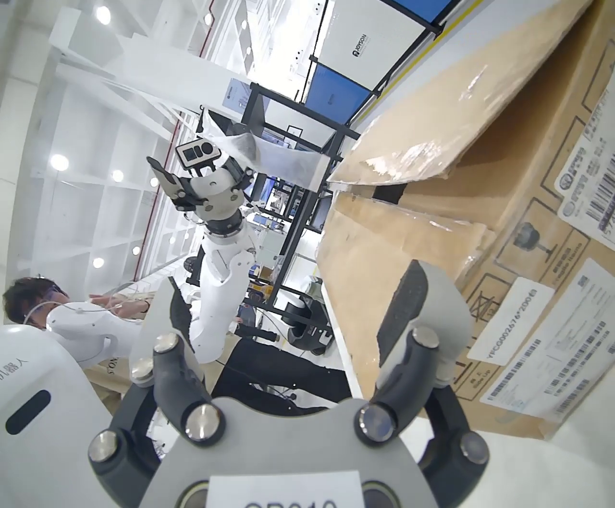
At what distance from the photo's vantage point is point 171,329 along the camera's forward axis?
0.08m

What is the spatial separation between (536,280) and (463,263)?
0.04m

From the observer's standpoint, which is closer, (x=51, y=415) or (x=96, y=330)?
(x=51, y=415)

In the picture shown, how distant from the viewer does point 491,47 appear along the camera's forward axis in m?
0.13

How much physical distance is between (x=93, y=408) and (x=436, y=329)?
0.52 m

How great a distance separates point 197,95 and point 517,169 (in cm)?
417.9

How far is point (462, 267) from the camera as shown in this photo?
0.359 feet

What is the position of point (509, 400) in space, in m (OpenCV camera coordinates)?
(0.134, 0.094, 0.135)

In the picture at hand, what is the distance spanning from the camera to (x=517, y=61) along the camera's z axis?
0.337 feet

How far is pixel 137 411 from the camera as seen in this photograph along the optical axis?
0.227ft

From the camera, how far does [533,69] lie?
3.58 inches

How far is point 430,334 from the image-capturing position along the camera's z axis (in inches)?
2.74

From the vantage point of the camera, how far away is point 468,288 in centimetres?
11.0

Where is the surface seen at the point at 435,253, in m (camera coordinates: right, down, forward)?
(0.079, 0.002, 0.130)

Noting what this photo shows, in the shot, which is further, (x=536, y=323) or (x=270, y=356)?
(x=270, y=356)

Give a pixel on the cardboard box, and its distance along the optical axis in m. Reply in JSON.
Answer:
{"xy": [529, 191], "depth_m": 0.097}

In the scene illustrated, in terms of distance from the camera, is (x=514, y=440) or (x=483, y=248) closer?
(x=483, y=248)

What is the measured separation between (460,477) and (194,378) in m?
0.08

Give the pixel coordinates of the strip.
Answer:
(283, 156)
